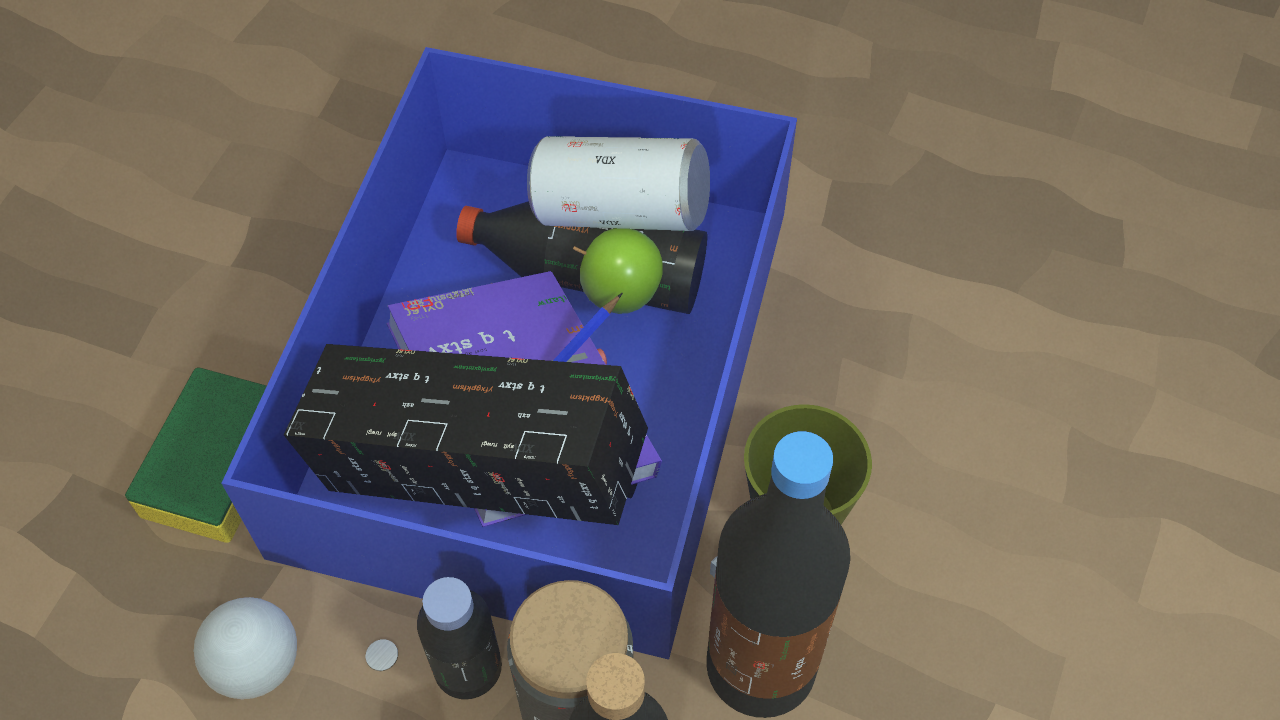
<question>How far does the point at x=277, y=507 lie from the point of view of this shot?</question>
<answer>91.4 centimeters</answer>
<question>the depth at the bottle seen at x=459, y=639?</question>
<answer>87.4 centimeters</answer>
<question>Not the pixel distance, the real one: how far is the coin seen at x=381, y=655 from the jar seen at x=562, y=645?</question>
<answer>18.9 centimeters</answer>
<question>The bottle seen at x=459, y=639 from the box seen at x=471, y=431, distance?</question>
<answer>13.1 centimeters</answer>
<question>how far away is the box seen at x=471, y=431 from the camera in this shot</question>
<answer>86.5 centimeters</answer>
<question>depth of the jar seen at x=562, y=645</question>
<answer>83.3 centimeters</answer>
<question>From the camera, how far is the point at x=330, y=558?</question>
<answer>96.9 centimeters</answer>
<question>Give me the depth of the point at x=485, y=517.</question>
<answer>92.5 centimeters</answer>
